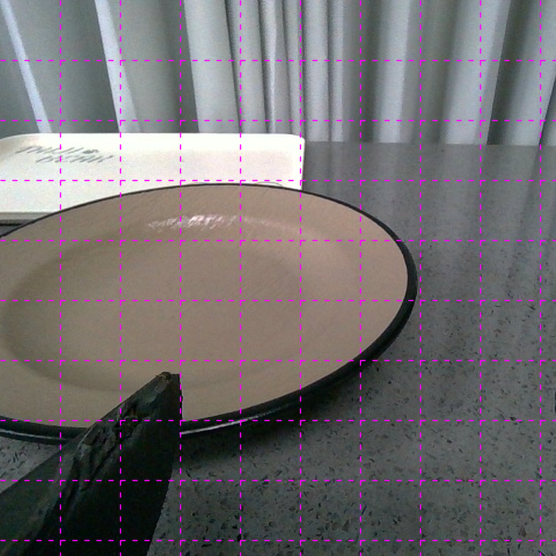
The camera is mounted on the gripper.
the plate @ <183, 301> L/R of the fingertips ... left
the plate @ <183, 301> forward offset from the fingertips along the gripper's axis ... 5.6 inches
